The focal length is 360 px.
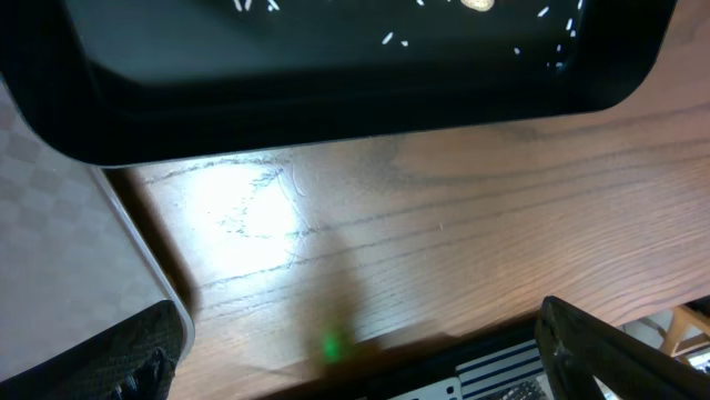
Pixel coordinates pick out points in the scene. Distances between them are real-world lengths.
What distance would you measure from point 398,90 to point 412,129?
0.04 metres

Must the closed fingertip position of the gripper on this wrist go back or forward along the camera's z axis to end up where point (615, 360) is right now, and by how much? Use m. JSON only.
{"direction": "back", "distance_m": 0.030}

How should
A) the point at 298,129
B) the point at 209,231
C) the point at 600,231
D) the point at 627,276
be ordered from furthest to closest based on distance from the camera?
the point at 627,276
the point at 600,231
the point at 209,231
the point at 298,129

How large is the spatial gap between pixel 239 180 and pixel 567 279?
281 millimetres

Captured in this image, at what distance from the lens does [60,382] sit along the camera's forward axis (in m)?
0.06

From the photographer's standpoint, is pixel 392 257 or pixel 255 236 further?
pixel 392 257

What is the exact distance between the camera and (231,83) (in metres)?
0.18

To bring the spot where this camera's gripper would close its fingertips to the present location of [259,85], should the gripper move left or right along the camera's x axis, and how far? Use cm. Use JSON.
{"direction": "left", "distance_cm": 4.6}

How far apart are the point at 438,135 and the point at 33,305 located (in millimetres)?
260

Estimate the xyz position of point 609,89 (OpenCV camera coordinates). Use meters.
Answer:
(0.133, -0.056, 0.183)

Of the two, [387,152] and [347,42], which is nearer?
[347,42]

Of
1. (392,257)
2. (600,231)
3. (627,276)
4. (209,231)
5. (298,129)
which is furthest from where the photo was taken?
(627,276)

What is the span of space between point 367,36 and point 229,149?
0.09 m

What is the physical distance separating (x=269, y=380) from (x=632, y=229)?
322mm

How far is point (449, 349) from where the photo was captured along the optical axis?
31.5 cm

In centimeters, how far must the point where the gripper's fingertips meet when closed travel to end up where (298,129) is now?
10.5

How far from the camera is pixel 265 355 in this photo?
27.3 centimetres

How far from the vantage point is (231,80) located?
6.89 inches

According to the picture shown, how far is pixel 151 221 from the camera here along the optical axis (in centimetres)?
20.4

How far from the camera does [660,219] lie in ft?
0.97

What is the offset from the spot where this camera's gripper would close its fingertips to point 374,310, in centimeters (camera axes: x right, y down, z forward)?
(1.8, 5.1, 18.0)

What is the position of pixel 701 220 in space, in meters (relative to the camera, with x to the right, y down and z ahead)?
(0.301, 0.019, 0.307)

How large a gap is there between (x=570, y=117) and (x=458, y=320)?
178 millimetres

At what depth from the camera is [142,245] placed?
20.4 cm

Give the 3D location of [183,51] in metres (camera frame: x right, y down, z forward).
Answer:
(-0.078, -0.068, 0.165)

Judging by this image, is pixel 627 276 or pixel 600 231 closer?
pixel 600 231

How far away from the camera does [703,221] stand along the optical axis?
30.8 cm
